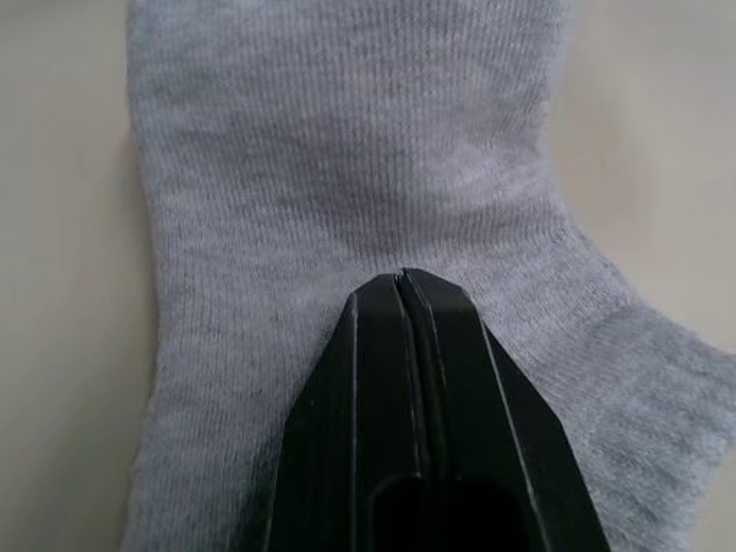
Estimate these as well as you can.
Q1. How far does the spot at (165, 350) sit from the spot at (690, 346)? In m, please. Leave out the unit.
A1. 0.081

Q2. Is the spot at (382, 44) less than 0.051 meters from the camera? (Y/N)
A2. N

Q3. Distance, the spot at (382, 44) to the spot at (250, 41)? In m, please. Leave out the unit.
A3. 0.021

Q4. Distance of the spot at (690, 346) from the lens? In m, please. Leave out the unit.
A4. 0.085

